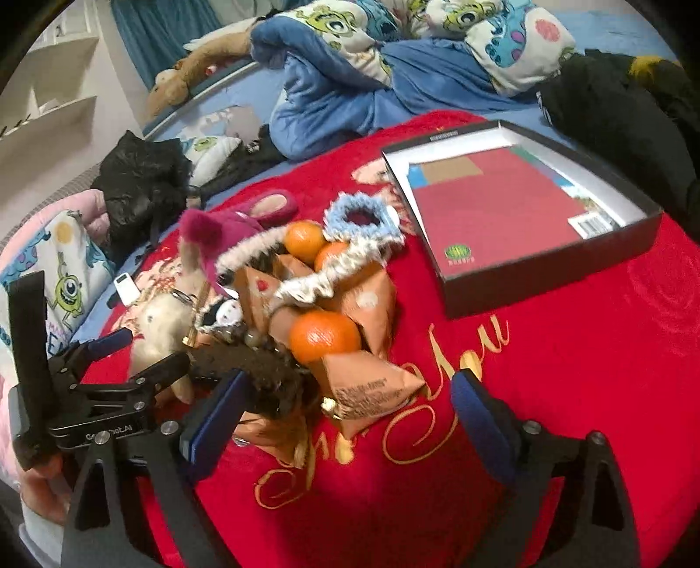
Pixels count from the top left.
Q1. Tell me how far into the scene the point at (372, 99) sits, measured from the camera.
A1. about 0.633 m

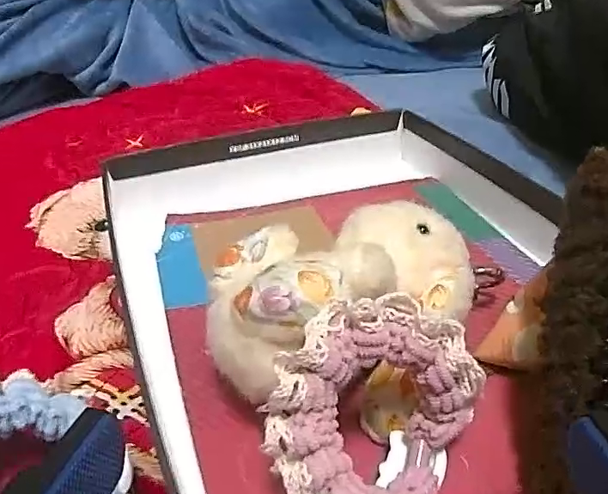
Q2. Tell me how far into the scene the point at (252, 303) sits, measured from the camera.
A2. about 0.149 m

